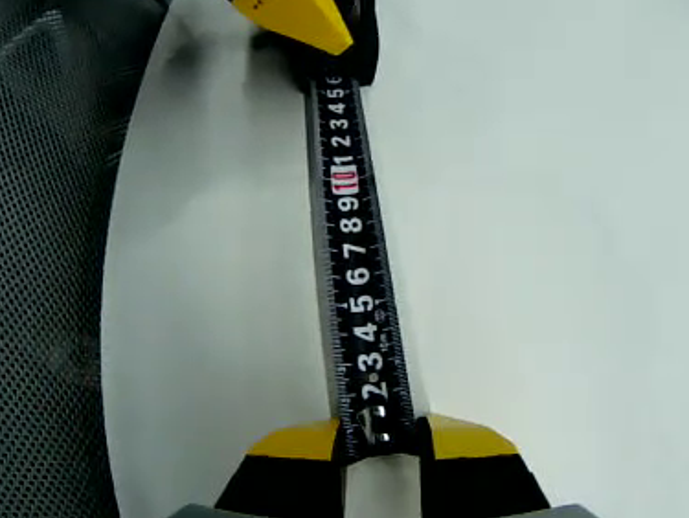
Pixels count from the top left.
1. Range to the surface at (621, 469), in cm? Roughly is fine.
about 11 centimeters
2. Give me the range from the camera to the surface at (643, 191). I need it in cm. Roughly is fine.
about 15 centimeters
3. How far from the camera would you say the surface at (502, 114) is, in cm? Roughly is fine.
about 17 centimeters
4. what depth is the surface at (158, 304) at
I need it in cm. Roughly is fine.
about 16 centimeters
